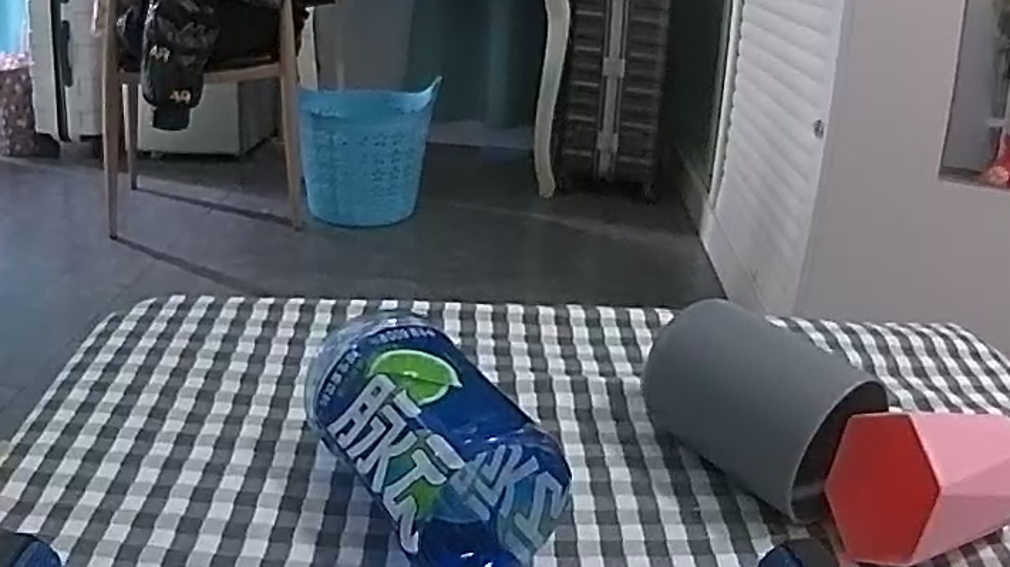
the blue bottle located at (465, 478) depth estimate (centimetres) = 29
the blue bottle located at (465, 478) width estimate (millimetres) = 60
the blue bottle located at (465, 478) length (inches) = 5
